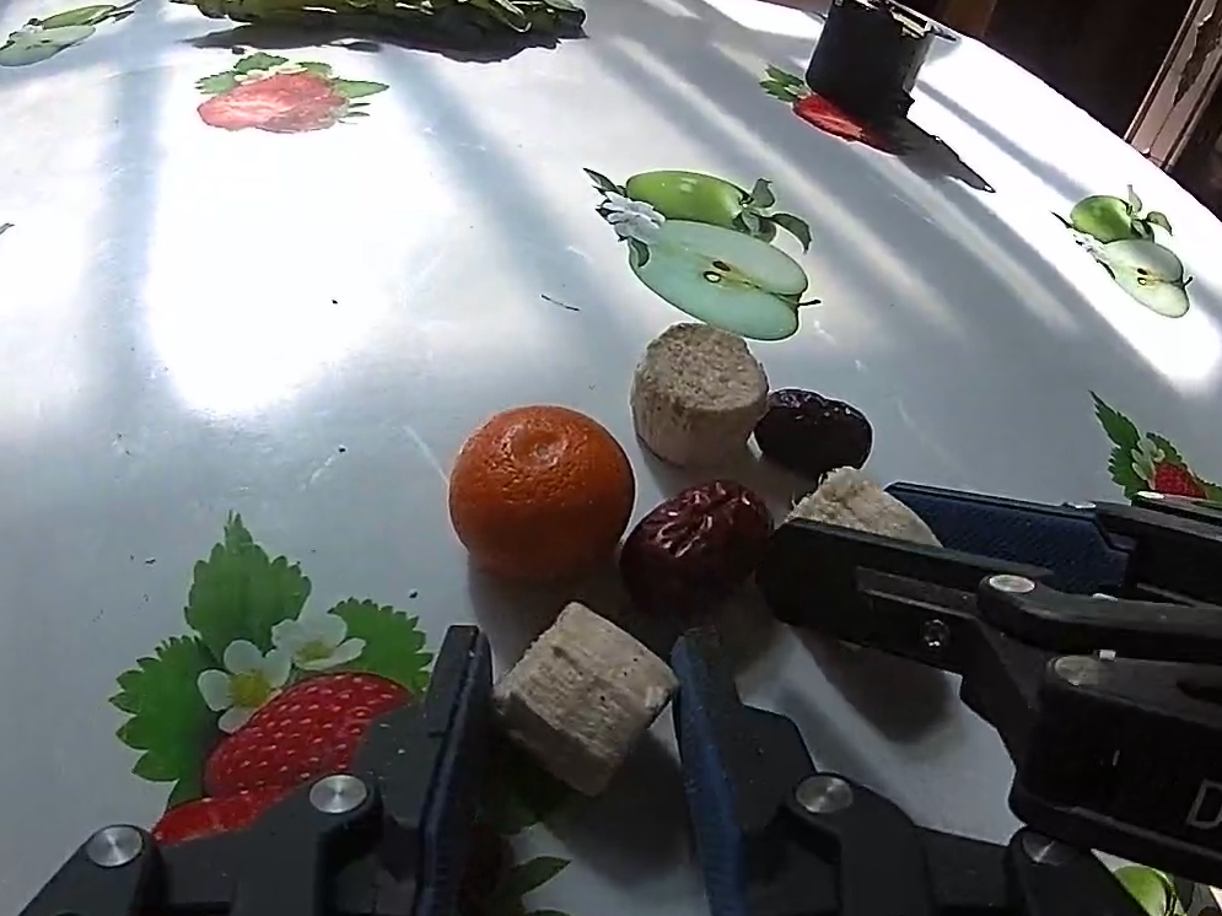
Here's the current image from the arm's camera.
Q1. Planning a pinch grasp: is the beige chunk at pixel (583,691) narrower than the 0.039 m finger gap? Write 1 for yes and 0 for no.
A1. 1

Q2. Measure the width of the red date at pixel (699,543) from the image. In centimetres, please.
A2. 2.0

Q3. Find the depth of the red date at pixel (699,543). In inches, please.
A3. 5.1

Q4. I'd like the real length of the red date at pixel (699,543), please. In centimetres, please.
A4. 2.9

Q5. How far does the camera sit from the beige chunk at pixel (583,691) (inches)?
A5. 4.1

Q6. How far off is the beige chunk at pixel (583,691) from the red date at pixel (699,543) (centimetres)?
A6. 3.8

